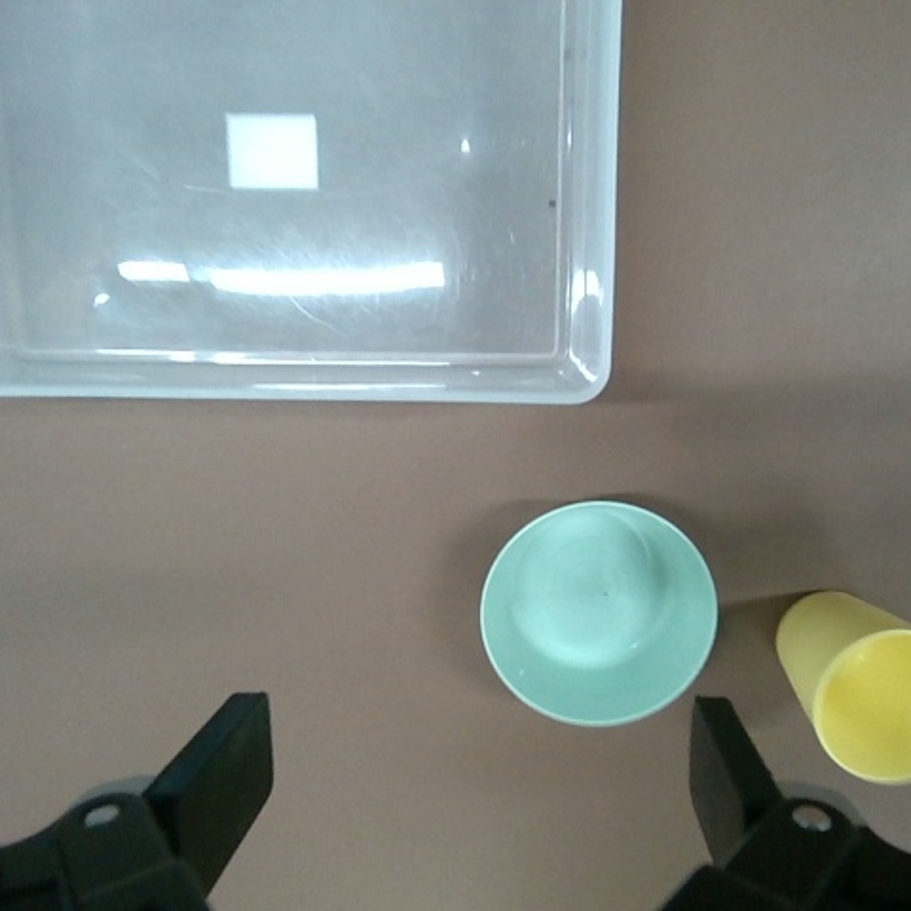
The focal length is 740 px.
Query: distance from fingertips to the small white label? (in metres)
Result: 0.329 m.
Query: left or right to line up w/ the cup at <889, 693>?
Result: Right.
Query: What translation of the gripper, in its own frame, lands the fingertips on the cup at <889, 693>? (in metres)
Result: 0.206 m right, then 0.082 m down, then 0.224 m forward.
